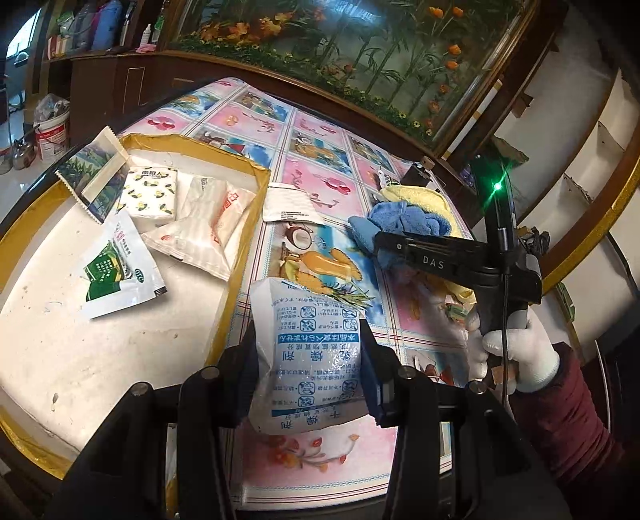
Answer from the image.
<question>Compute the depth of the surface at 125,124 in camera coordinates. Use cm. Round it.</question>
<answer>25 centimeters</answer>
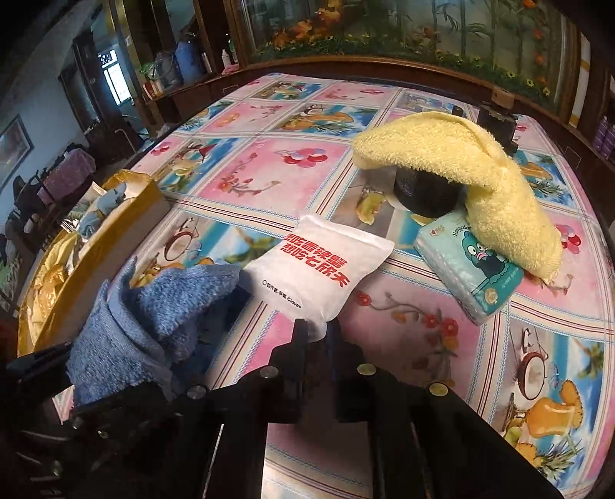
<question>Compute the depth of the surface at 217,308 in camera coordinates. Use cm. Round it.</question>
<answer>15 centimeters</answer>
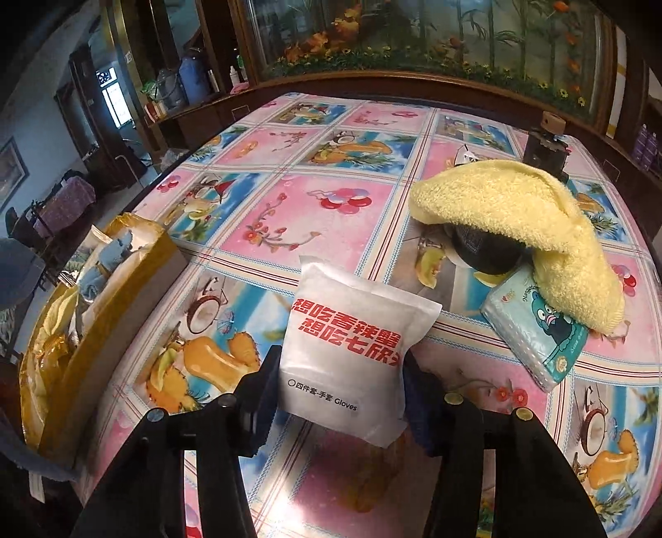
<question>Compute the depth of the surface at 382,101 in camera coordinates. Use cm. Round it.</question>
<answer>44 centimeters</answer>
